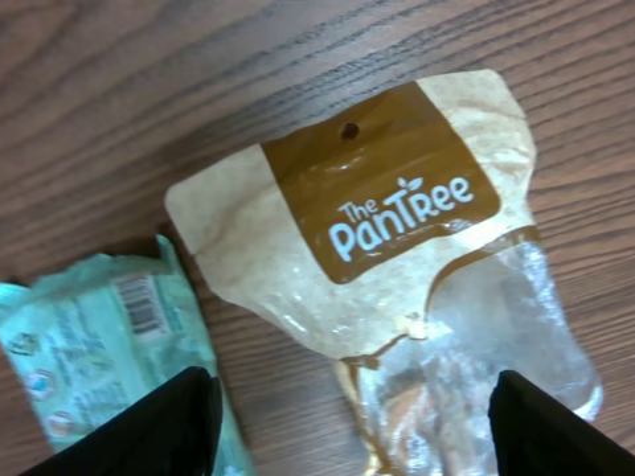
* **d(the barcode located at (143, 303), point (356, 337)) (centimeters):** 9.0
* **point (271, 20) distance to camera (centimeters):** 18.5
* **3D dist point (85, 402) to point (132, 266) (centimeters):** 6.0
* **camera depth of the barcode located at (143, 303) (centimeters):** 18.6
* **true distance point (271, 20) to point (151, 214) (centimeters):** 10.0
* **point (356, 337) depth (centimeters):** 16.7
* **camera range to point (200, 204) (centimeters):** 16.6
